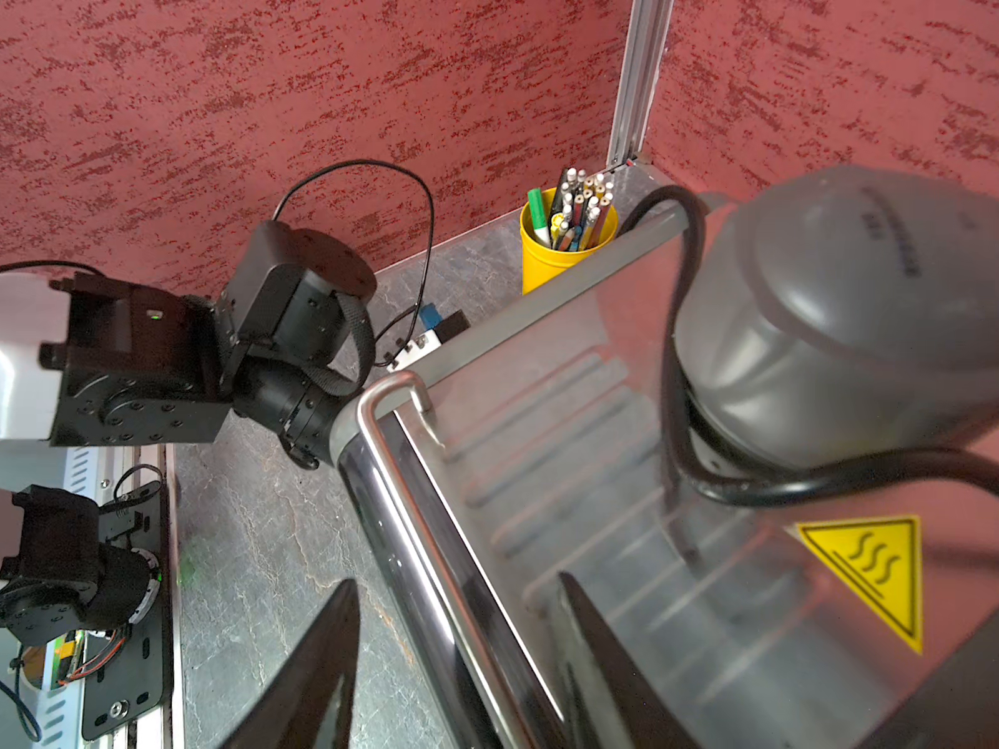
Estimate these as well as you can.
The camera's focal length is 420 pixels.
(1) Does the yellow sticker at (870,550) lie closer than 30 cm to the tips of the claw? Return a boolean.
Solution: True
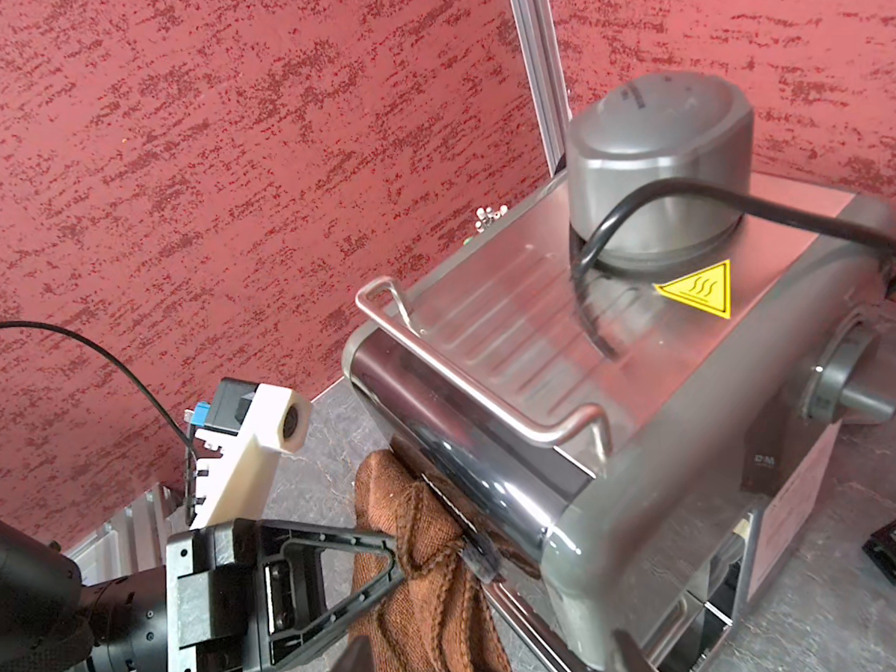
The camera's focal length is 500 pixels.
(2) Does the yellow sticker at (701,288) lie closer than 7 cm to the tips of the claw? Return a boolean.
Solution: False
